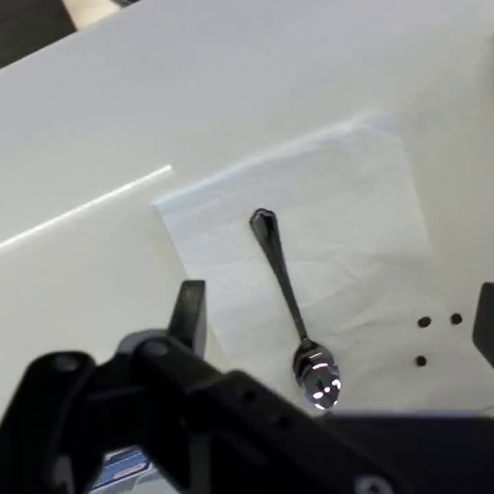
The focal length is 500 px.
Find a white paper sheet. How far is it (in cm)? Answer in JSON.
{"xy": [331, 180], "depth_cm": 36.4}
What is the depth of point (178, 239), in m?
0.37
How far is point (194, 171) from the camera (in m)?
0.36
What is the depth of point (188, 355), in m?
0.11
